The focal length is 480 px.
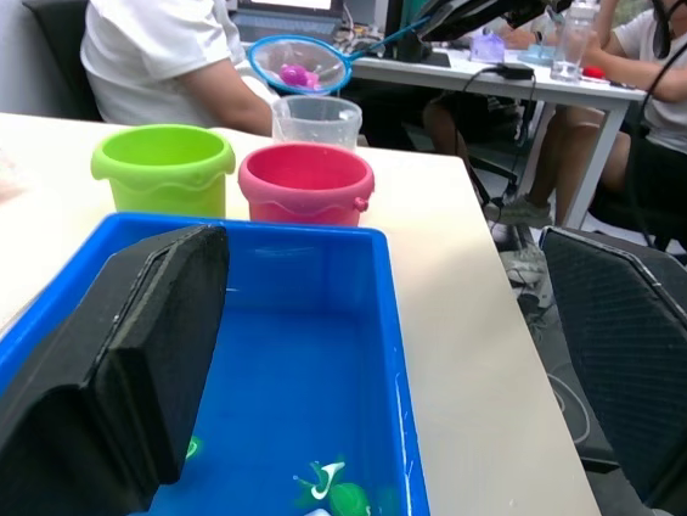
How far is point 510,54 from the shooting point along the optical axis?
135.2 centimetres

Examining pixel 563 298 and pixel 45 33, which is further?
pixel 45 33

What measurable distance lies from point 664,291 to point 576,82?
4.058ft

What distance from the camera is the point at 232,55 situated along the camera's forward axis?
3.122 feet

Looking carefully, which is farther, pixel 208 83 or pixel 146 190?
pixel 208 83

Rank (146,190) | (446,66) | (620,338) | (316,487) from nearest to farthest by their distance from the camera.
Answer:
(620,338), (316,487), (146,190), (446,66)

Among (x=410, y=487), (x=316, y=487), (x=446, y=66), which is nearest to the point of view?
(x=410, y=487)

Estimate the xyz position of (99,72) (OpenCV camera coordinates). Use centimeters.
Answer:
(-43.2, -32.7, 84.0)

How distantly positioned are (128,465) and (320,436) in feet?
0.635

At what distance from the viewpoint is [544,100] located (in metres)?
1.111

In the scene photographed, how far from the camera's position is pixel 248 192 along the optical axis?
357mm

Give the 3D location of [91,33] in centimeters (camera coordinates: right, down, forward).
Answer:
(-43.8, -39.0, 82.7)

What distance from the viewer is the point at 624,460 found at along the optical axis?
7.2cm

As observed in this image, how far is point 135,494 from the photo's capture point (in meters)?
0.065

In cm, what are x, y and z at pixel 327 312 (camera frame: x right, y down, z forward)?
(-1.2, 3.8, 33.4)

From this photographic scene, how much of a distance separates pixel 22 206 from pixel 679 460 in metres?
0.555

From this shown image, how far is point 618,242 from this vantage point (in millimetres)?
81

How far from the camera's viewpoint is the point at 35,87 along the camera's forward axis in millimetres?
841

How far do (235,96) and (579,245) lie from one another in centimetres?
86.0

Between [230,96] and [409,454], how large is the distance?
0.808 metres

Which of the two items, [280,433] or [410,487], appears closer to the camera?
[410,487]

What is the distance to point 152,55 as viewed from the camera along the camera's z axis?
803 mm

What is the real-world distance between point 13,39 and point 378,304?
0.879 m
